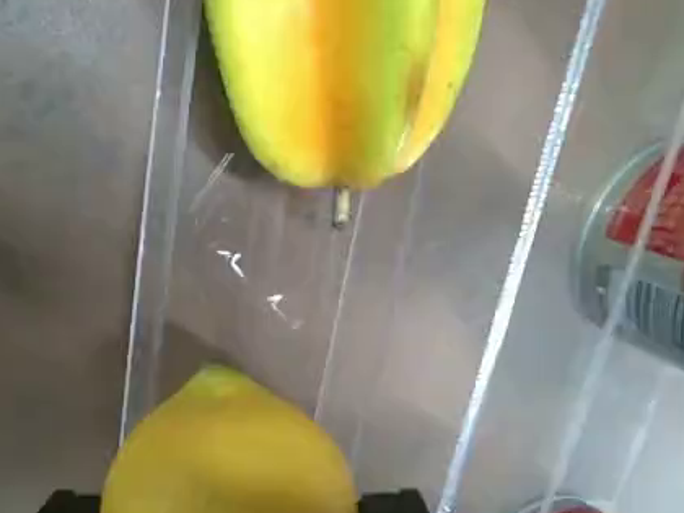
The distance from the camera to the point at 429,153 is 9 in.
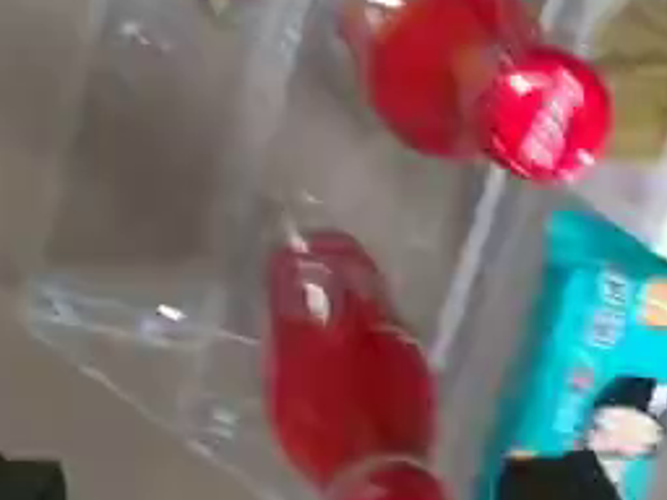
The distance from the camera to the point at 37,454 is 19 in.
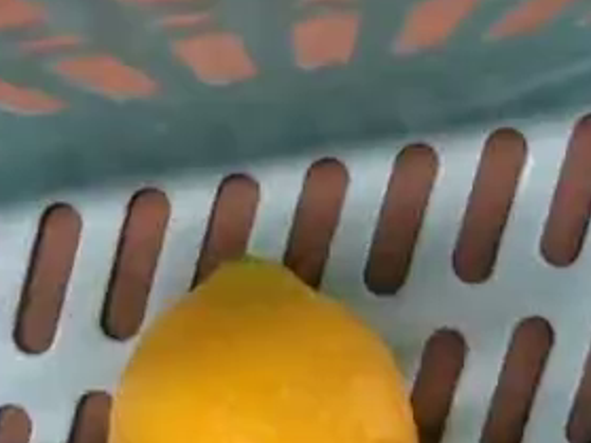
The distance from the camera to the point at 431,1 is 5 in.
